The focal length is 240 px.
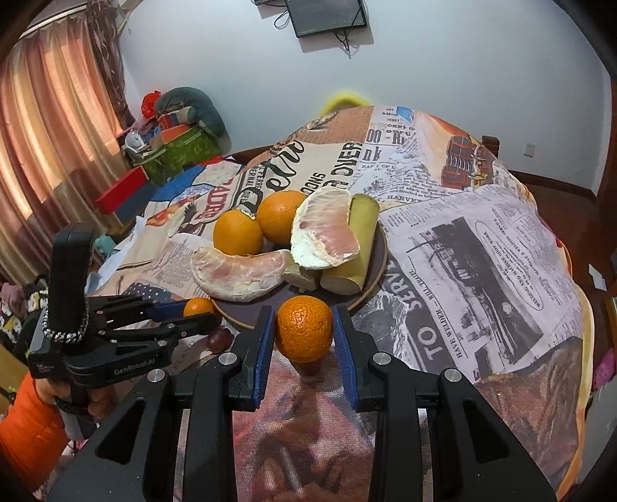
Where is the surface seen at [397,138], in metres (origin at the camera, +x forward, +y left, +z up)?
(0.447, -0.209, 0.258)

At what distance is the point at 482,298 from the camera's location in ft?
0.559

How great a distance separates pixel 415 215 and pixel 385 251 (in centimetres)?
8.0

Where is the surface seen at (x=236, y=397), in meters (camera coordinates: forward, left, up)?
(0.064, 0.020, -0.044)

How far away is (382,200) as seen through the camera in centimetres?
29.4

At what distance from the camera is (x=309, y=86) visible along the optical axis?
1172mm

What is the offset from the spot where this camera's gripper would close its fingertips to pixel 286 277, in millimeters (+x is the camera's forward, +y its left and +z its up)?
(87, 15, 18)

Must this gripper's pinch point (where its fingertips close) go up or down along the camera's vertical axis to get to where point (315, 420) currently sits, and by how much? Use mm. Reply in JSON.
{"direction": "down", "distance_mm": 74}

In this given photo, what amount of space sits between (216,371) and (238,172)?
3.305 ft

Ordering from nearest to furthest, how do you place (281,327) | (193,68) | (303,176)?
(281,327) → (303,176) → (193,68)

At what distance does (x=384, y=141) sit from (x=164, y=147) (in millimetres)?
1415

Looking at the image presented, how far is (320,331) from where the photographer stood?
113 millimetres

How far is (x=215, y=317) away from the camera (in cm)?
20.9

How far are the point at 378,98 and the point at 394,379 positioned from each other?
147.6 centimetres

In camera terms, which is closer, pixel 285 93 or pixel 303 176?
pixel 303 176

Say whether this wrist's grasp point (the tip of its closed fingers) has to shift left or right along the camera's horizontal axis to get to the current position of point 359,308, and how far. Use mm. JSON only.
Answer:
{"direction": "right", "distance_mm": 47}

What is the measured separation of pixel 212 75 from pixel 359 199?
168.7cm

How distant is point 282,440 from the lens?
12.5 cm

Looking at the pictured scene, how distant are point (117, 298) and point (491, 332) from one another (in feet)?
1.155

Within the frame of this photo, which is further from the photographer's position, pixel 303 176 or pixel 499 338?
pixel 303 176

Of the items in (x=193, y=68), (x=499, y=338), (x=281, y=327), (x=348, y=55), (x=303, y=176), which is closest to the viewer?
(x=281, y=327)

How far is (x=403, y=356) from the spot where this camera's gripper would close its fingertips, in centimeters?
8.4

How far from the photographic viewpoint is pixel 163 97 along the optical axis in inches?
48.77

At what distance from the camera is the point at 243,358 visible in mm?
79

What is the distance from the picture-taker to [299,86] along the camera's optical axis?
1187 millimetres

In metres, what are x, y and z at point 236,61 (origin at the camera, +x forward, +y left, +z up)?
(1.118, 0.420, 1.260)

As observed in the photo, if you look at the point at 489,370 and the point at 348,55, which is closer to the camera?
the point at 489,370
